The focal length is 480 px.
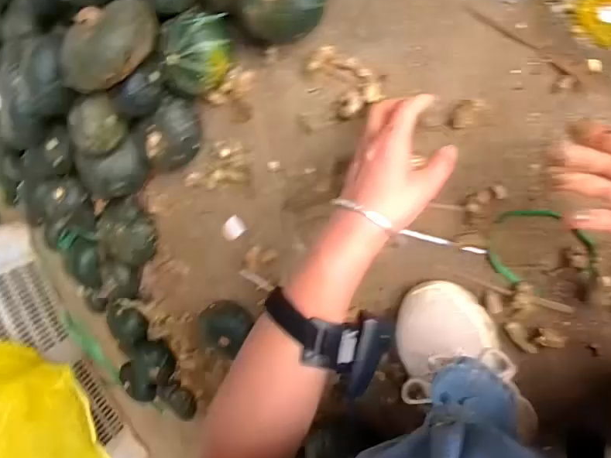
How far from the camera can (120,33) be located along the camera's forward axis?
0.43m

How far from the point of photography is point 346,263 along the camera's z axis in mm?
361

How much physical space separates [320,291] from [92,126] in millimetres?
363

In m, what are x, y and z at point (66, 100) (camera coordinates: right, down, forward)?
(-0.300, -0.130, 0.506)

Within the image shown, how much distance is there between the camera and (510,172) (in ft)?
1.41

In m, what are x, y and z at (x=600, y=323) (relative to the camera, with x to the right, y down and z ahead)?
(0.304, 0.112, 0.432)

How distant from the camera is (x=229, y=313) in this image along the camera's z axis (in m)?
0.61

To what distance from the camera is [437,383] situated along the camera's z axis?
432 mm

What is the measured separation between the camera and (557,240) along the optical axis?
430 millimetres

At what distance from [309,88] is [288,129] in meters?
0.05

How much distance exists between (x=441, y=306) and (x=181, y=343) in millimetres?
455

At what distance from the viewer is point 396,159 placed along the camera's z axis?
368mm

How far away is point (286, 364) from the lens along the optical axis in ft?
1.10

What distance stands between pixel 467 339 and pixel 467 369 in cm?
5.1

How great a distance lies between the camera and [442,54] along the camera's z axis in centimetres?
42.8

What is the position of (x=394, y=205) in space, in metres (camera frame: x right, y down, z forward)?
(0.069, -0.018, 0.364)
